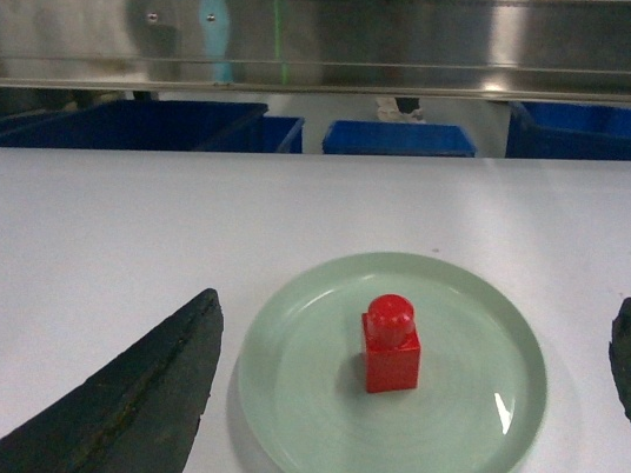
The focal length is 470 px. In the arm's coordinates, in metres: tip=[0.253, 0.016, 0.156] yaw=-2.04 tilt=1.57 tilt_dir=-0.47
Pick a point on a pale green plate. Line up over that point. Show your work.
Pale green plate: pixel (484, 380)
Where the gripper would land: below the picture
Gap right in the picture ≈ 0.058 m
Gap up in the picture ≈ 0.119 m
Picture right, in the arm's axes = (cos(yaw), sin(yaw)) = (cos(-2.04), sin(-2.04)) = (-0.452, -0.892)
Picture up, in the arm's axes = (-sin(yaw), cos(yaw)) = (0.892, -0.452)
Move = gap right × picture right + gap up × picture up = 0.058 × (-0.452, -0.892) + 0.119 × (0.892, -0.452) = (0.080, -0.106) m
Target = tip + move = (0.253, 0.016) + (0.080, -0.106) = (0.333, -0.090) m
Length of the move = √(0.080² + (-0.106)²) = 0.133 m
Lined up already (within 0.02 m)? 0.133 ≥ 0.02, so no
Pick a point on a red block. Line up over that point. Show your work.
Red block: pixel (390, 345)
Where the gripper would land: below the picture
Gap right in the picture ≈ -0.001 m
Gap up in the picture ≈ 0.112 m
Picture right, in the arm's axes = (cos(yaw), sin(yaw)) = (cos(-2.04), sin(-2.04)) = (-0.452, -0.892)
Picture up, in the arm's axes = (-sin(yaw), cos(yaw)) = (0.892, -0.452)
Move = gap right × picture right + gap up × picture up = -0.001 × (-0.452, -0.892) + 0.112 × (0.892, -0.452) = (0.100, -0.050) m
Target = tip + move = (0.253, 0.016) + (0.100, -0.050) = (0.353, -0.034) m
Length of the move = √(0.100² + (-0.050)²) = 0.112 m
Lined up already (within 0.02 m)? 0.112 ≥ 0.02, so no
